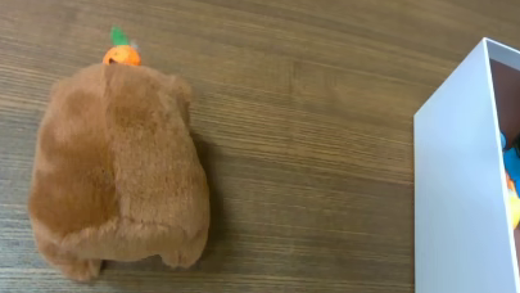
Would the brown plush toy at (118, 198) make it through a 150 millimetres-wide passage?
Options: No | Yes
Yes
